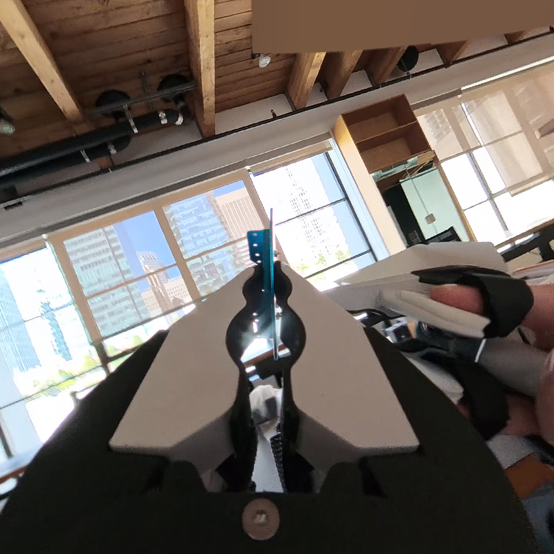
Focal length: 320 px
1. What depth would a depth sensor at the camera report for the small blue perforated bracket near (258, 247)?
0.14 meters.
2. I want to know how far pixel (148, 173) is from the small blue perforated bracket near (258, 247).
4.08 meters.
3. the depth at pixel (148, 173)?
3.76 meters.
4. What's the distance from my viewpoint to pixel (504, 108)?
5.03 meters.
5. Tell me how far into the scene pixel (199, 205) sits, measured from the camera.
4.11 meters.
